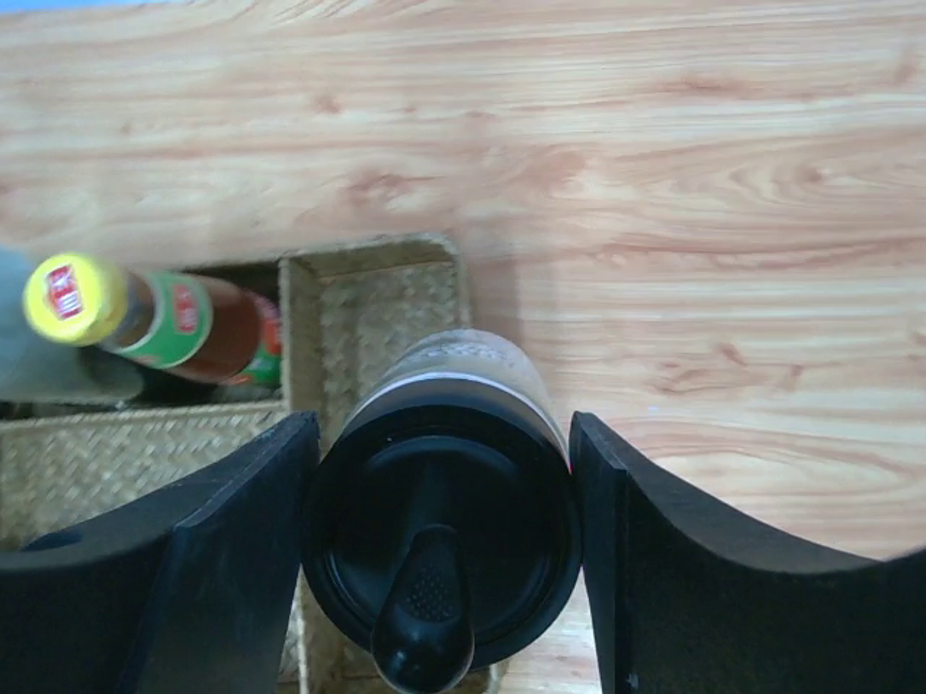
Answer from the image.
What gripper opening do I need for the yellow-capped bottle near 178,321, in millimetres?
40 millimetres
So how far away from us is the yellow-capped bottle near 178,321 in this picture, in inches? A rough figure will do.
10 inches
